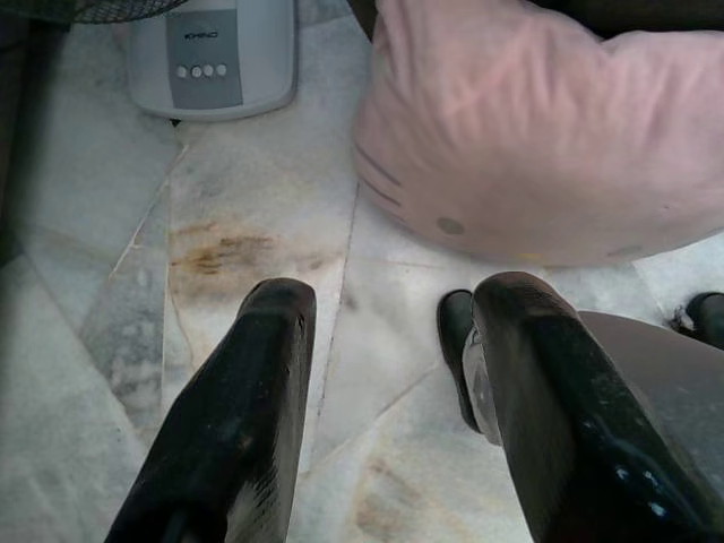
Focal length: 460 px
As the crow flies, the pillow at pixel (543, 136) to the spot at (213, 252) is 47.0 centimeters.
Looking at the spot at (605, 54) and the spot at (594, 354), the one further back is the spot at (605, 54).
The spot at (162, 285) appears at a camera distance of 65.4 centimeters.
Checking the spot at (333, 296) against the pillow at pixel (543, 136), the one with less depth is the pillow at pixel (543, 136).
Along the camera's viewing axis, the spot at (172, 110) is 63.3 centimeters out.
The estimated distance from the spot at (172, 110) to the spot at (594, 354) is 68.3 centimeters.
